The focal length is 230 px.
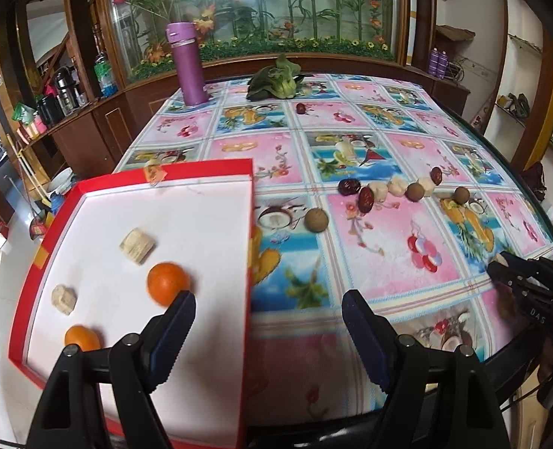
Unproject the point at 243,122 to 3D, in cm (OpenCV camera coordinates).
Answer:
(-5.7, -18.4, 38.3)

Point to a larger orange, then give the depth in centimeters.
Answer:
(167, 288), 13.9 centimeters

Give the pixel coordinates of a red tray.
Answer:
[46,249]

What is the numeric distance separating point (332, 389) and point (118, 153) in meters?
1.64

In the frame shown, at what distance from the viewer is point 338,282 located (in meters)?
0.18

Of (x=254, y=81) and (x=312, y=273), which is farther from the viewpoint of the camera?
(x=254, y=81)

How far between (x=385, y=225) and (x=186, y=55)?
518 mm

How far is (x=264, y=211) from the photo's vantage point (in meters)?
0.24

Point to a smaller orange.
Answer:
[81,338]

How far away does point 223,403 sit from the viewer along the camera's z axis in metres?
0.11

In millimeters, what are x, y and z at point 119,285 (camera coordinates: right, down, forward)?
(-140, 54, 167)

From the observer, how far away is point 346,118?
15.21 inches

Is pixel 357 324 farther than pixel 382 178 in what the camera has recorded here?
No

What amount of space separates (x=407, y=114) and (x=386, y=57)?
1.16 meters

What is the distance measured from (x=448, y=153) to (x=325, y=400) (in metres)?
0.43

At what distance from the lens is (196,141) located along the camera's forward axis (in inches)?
13.66

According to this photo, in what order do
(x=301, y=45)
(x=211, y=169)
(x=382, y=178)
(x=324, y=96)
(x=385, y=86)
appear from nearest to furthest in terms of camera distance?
1. (x=211, y=169)
2. (x=382, y=178)
3. (x=324, y=96)
4. (x=385, y=86)
5. (x=301, y=45)

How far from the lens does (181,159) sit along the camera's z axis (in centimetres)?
31.6

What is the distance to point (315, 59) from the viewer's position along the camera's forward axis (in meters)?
1.07

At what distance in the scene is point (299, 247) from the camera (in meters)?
0.20
